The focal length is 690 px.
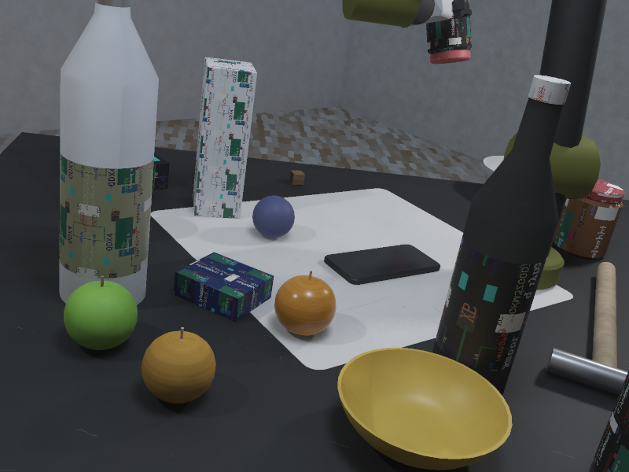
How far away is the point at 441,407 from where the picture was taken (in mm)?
624

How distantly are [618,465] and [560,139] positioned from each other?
0.43m

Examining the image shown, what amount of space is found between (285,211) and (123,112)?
320 mm

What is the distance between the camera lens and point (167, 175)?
1.02 m

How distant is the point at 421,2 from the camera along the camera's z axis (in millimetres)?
1022

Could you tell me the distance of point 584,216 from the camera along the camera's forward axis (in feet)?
3.30

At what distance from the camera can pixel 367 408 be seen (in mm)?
605

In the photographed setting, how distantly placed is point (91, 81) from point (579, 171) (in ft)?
1.91

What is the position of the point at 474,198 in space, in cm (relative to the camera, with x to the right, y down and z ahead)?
(14.2, -3.3, 60.9)

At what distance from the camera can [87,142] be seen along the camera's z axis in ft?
2.04

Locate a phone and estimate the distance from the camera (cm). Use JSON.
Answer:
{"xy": [381, 263], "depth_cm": 88.5}

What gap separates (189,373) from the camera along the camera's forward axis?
557 millimetres

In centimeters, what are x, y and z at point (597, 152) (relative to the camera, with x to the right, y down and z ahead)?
(35.5, -10.5, 86.2)

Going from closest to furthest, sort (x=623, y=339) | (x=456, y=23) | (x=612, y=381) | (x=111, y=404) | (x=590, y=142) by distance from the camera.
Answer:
(x=111, y=404), (x=612, y=381), (x=623, y=339), (x=590, y=142), (x=456, y=23)

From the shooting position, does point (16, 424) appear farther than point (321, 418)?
No

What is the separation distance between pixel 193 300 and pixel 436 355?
0.27m

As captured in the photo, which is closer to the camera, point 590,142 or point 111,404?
point 111,404

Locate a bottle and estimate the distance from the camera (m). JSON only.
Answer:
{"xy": [107, 154], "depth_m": 0.629}

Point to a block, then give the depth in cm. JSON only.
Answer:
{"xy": [296, 177], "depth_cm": 113.0}

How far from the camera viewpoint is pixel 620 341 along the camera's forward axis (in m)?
0.81
